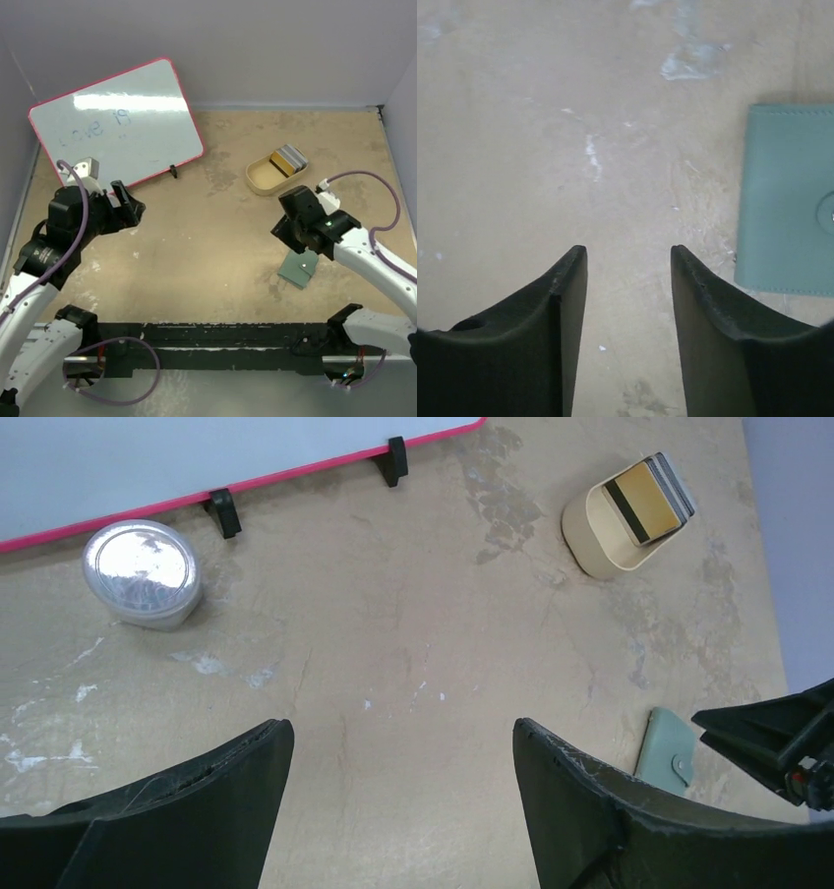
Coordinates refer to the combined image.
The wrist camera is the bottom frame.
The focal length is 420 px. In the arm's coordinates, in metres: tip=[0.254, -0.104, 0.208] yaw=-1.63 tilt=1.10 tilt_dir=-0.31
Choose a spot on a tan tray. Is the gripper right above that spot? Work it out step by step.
Tan tray: pixel (595, 540)
Going straight down, the gripper lands at: (299, 737)
Offset right in the image ≈ 0.286 m
Offset up in the image ≈ 0.208 m
Image right, in the arm's axes = (cos(yaw), sin(yaw)) = (cos(-1.63), sin(-1.63)) = (-0.059, -0.998)
Image up, in the arm's axes = (-sin(yaw), cos(yaw)) = (0.998, -0.059)
Move = offset right × image right + offset up × image up = 0.286 × (-0.059, -0.998) + 0.208 × (0.998, -0.059) = (0.191, -0.298) m
Goal = tip + move = (0.254, -0.104) + (0.191, -0.298) = (0.445, -0.402) m
Distance to move = √(0.191² + (-0.298)²) = 0.354 m
Lined up (within 0.02 m)? 0.354 ≥ 0.02, so no
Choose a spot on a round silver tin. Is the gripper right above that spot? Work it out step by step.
Round silver tin: pixel (141, 574)
Going straight down, the gripper lands at: (299, 737)
Offset right in the image ≈ -0.107 m
Offset up in the image ≈ 0.092 m
Image right, in the arm's axes = (cos(yaw), sin(yaw)) = (cos(-1.63), sin(-1.63)) = (-0.059, -0.998)
Image up, in the arm's axes = (-sin(yaw), cos(yaw)) = (0.998, -0.059)
Move = offset right × image right + offset up × image up = -0.107 × (-0.059, -0.998) + 0.092 × (0.998, -0.059) = (0.098, 0.101) m
Goal = tip + move = (0.254, -0.104) + (0.098, 0.101) = (0.352, -0.003) m
Distance to move = √(0.098² + 0.101²) = 0.141 m
Lined up (within 0.02 m)? 0.141 ≥ 0.02, so no
